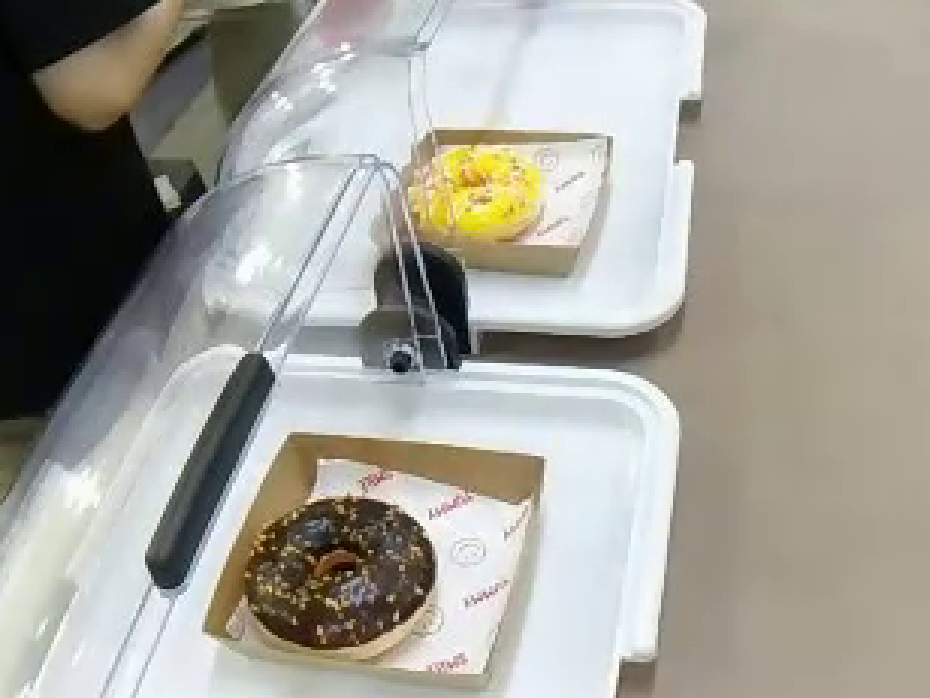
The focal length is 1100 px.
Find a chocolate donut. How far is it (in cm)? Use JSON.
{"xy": [342, 575], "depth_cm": 51.1}
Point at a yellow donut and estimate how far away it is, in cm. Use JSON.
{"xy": [481, 191], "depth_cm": 71.6}
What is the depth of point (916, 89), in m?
0.857
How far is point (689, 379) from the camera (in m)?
0.631
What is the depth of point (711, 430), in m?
0.603
